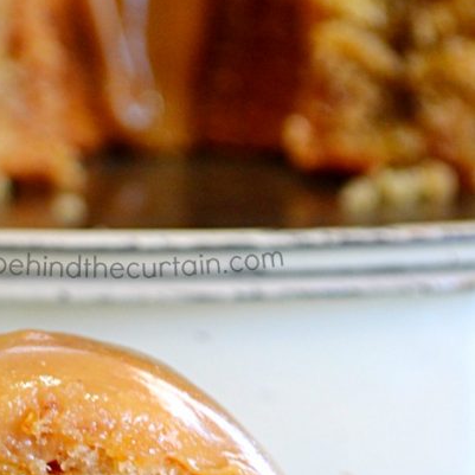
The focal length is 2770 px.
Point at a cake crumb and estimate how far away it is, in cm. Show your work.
Location: (400, 190)
Edge pixels: (339, 201), (459, 180)
Span in the image = sqrt((459 - 339)^2 + (201 - 180)^2) = 122 px
Actual span ≈ 2.1 cm
Depth = focal length * actual span / span in the image = 2770 * 2.1 / 122 = 47.7 cm
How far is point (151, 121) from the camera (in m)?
0.52
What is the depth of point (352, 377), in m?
0.43
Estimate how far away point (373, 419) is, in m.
0.43
